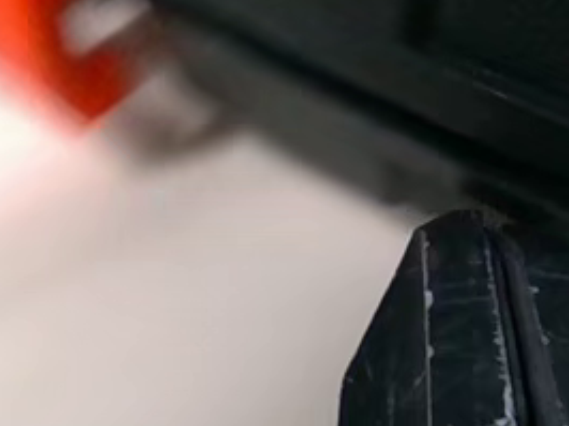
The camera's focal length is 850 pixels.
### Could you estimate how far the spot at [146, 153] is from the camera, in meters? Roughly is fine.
0.13 m

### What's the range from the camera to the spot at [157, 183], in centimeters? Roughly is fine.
13 cm

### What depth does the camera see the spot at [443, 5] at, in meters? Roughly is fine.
0.08 m

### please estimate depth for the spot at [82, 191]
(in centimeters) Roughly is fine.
13 cm

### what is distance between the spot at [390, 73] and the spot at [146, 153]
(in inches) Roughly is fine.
2 in

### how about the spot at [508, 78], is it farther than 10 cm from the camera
no

